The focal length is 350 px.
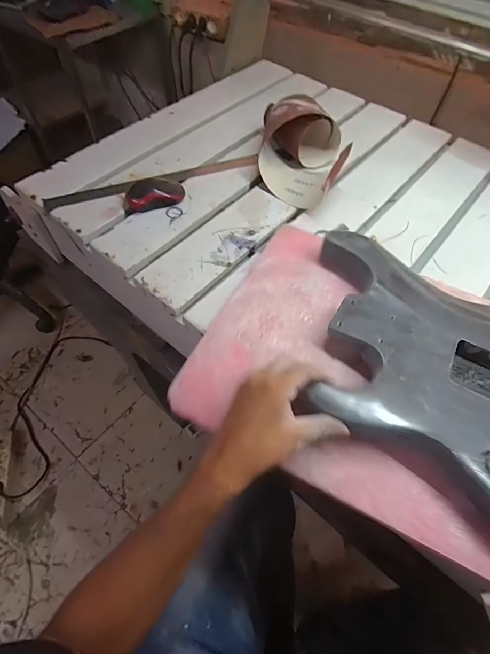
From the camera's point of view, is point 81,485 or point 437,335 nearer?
point 437,335

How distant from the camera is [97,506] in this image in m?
1.066

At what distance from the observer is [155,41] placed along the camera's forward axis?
137.3 cm

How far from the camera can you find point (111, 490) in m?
1.087

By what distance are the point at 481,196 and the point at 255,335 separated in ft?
1.667

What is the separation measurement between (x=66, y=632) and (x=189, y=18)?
1.422 metres

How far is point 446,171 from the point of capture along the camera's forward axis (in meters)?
0.666

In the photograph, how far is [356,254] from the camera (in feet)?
1.536

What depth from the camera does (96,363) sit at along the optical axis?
132.6 centimetres

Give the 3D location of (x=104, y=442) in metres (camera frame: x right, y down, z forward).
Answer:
(-0.462, 0.381, 1.163)

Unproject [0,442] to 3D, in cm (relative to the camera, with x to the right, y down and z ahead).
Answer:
(-77.8, 36.6, 112.1)

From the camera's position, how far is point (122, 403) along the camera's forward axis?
1.236m

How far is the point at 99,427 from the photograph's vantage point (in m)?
1.192

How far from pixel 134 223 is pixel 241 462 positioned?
1.373 ft

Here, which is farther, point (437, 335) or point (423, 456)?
point (437, 335)

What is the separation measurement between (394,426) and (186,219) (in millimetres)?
430

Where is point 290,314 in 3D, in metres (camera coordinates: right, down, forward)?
(0.060, -0.017, 0.470)

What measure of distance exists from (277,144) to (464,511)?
24.87 inches

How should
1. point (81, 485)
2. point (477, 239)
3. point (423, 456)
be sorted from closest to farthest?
point (423, 456) → point (477, 239) → point (81, 485)

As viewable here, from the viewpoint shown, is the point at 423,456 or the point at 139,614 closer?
the point at 139,614

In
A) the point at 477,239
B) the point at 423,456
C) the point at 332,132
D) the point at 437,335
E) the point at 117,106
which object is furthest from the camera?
the point at 117,106

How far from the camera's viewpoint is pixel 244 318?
1.521 feet

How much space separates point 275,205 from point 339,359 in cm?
30.1
